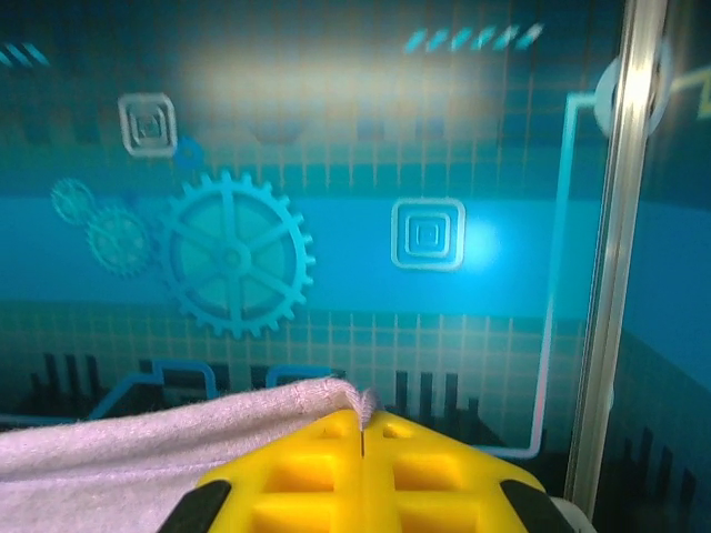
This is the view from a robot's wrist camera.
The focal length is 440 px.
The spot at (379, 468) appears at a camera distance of 6.7 centimeters.
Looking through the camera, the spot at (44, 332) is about 81.3 centimeters away.
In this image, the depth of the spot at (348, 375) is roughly 76.5 centimeters.
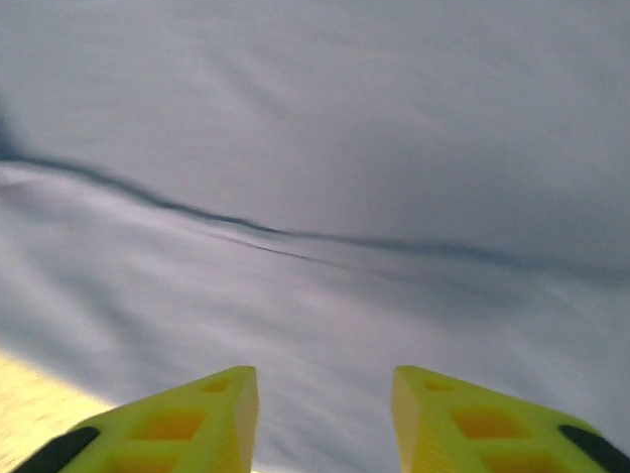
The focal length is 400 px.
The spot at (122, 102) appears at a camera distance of 26.0 centimeters.
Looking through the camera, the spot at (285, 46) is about 25.4 centimeters away.
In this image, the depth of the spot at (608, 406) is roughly 18.9 centimeters.
